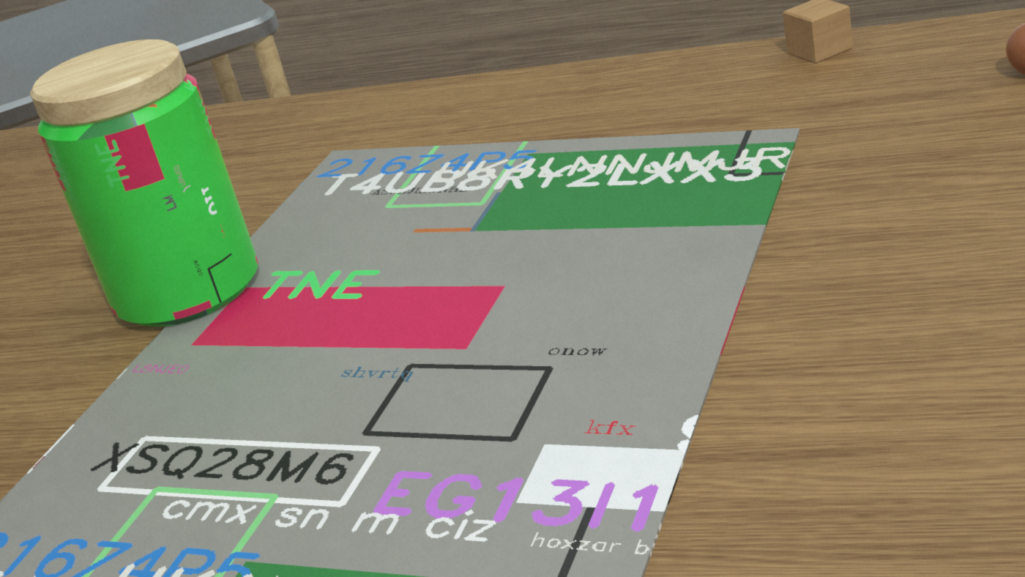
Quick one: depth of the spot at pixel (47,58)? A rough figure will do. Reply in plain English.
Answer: The spot at pixel (47,58) sits 69 inches from the camera.
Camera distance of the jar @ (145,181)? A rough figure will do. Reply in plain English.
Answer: The camera is separated from the jar @ (145,181) by 25 inches.
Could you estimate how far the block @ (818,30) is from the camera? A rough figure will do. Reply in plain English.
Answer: Looking through the camera, the block @ (818,30) is about 32 inches away.
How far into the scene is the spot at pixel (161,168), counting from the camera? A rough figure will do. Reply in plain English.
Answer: The spot at pixel (161,168) has a depth from the camera of 25 inches.
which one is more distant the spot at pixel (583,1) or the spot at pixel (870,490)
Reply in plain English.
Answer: Out of the spot at pixel (583,1) and the spot at pixel (870,490), the one further from the camera is the spot at pixel (583,1).
